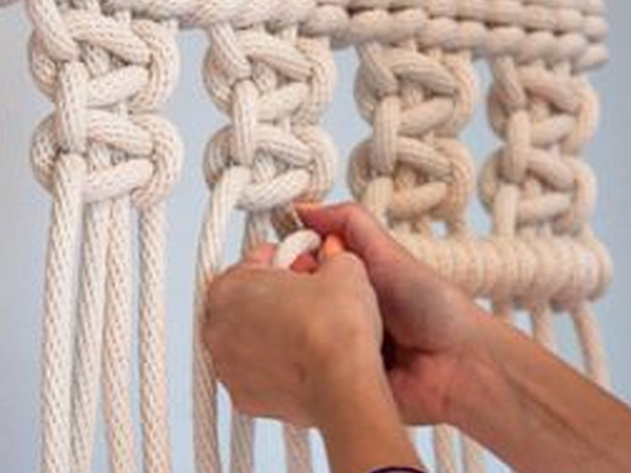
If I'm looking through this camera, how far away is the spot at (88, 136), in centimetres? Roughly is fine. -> Around 154 cm.
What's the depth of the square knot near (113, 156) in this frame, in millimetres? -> Looks like 1565 mm.
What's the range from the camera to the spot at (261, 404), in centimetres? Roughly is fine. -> 158 cm from the camera.
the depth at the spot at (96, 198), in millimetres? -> About 1555 mm from the camera.
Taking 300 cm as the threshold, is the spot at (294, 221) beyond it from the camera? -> No
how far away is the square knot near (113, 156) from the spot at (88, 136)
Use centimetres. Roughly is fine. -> 3 cm or so.
